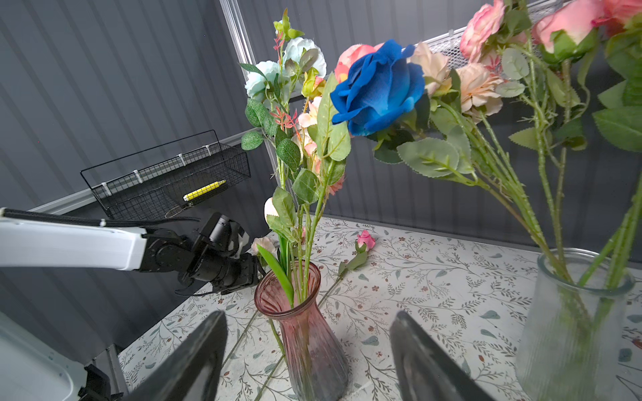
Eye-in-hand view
depth from camera, the deep blue rose at <380, 92> vs the pink rose at <485, 24>: closer
With respect to the pink rose at <485, 24>, the fingertips show up on the left side of the frame.
The deep blue rose at <380, 92> is placed, relative to the pink rose at <485, 24>, to the left in this shot.
The position of the pink vase at <315, 357>, relative to the pink rose at <485, 24> in the camera's left/right, up/down and forward/back directions, is 20.9 cm to the left, 42.2 cm down and 5.3 cm forward.
